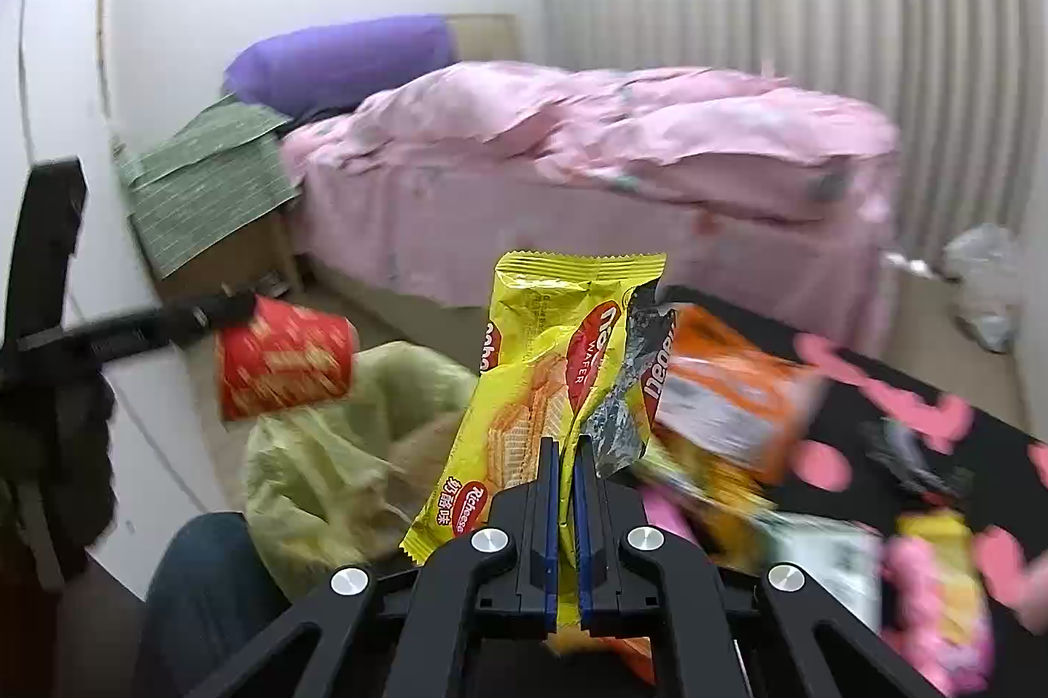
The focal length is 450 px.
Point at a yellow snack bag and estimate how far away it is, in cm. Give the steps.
Position in the image: (560, 315)
Edge pixels: (477, 387), (643, 444)
Size in the image = √((643 - 477)² + (444 - 387)²) = 176 px
Real size ≈ 5.5 cm
Distance from the camera = focal length · real size / size in the image = 450 · 5.5 / 176 = 14.1 cm
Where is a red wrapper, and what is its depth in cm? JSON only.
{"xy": [289, 358], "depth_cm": 22.2}
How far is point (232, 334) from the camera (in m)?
0.196
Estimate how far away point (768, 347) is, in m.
0.398
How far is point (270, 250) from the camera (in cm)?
164.2
